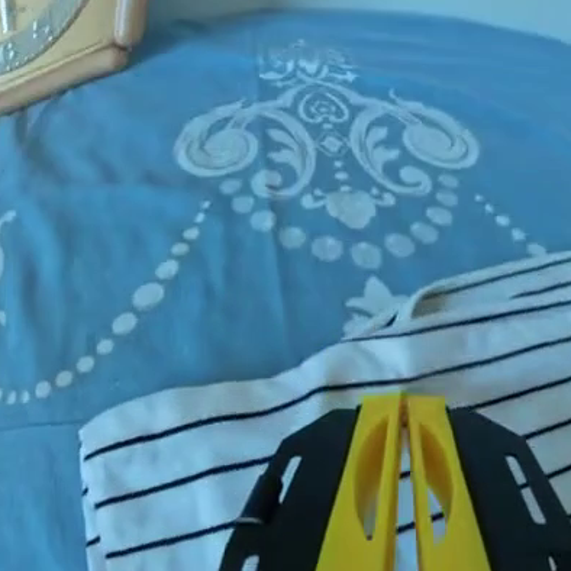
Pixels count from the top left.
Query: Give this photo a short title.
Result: Gripper above striped cloth
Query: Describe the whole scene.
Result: A blue fabric with pale scrolls and strings of dots covers most of the view, and a folded white cloth with dark stripes lies on it. A gripper with yellow fingers and black sides reaches in from the bottom edge. Part of a light tan object with a pale, curved band shows in the top left corner.
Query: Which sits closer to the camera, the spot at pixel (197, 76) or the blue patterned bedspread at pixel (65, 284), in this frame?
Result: The blue patterned bedspread at pixel (65, 284)
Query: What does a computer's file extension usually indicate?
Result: The file's type or format
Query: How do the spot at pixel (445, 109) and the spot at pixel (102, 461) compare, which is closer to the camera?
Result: The spot at pixel (102, 461)
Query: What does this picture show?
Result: A yellow and black gripper is held over a white cloth with dark stripes, which lies on a blue fabric with a pale ornate pattern.
